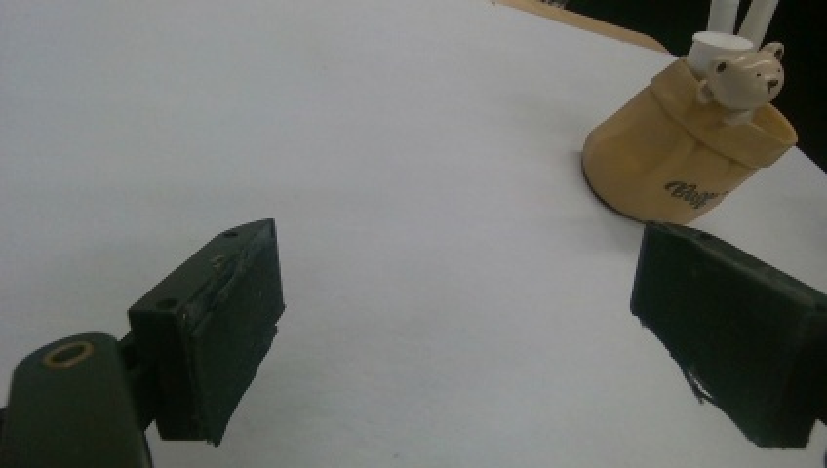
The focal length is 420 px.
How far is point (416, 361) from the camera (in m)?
0.144
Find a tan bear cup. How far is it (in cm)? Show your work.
Location: (679, 147)
Edge pixels: (656, 77), (736, 185)
Span in pixels = √((736 − 656)² + (185 − 77)²) = 134 px
Real span ≈ 7.4 cm
Depth = focal length × real span / span in pixels = 420 × 7.4 / 134 = 23.2 cm
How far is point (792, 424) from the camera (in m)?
0.066
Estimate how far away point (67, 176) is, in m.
0.135
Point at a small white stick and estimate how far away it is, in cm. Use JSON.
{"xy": [749, 26], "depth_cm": 22.0}
